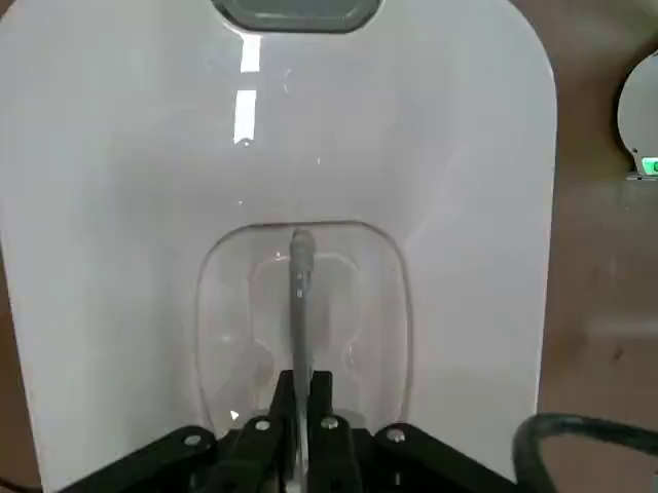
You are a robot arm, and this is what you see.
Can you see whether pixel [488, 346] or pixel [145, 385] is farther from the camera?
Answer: Looks like pixel [488, 346].
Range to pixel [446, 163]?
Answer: It's 17.1 cm away.
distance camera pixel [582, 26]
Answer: 50.6 cm or so.
